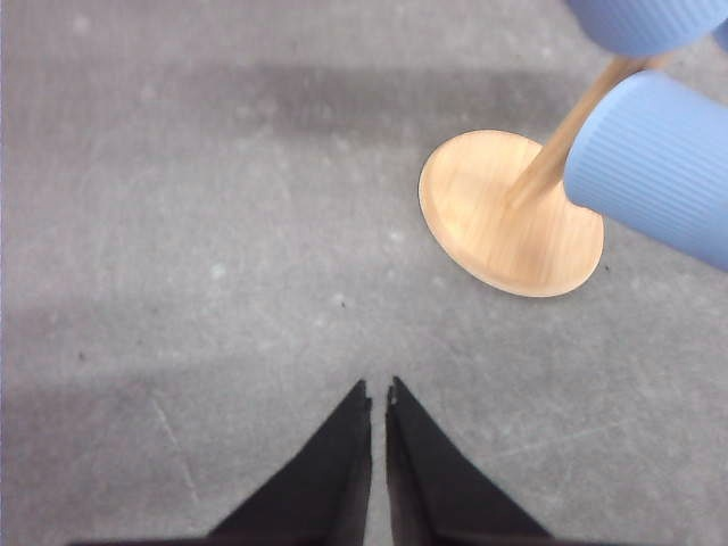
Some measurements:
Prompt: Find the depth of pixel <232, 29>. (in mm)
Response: 431 mm

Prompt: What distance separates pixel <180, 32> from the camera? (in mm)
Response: 412 mm

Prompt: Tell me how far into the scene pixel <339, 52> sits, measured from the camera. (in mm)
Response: 453 mm

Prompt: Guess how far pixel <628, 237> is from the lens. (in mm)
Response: 435 mm

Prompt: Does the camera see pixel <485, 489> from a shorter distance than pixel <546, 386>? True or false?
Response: True

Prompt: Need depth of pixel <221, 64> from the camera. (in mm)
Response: 407 mm

